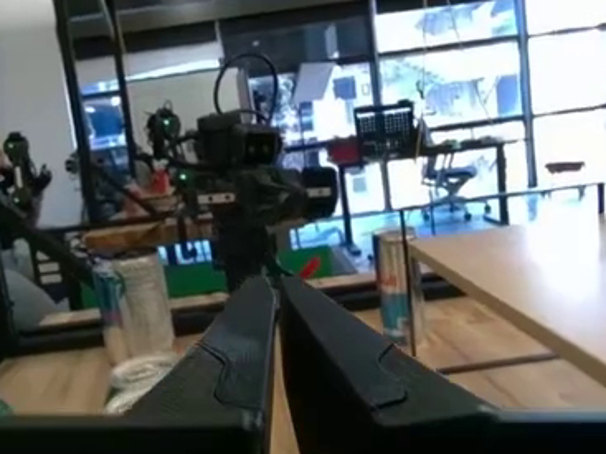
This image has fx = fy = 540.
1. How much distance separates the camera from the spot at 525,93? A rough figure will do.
about 4.5 m
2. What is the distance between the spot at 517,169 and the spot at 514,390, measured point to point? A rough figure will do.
about 4.3 m
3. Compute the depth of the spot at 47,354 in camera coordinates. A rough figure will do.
about 0.7 m
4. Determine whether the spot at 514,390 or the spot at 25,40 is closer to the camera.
the spot at 514,390
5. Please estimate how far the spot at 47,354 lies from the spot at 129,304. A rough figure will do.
about 0.2 m
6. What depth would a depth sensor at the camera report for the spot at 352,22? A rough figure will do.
about 4.4 m
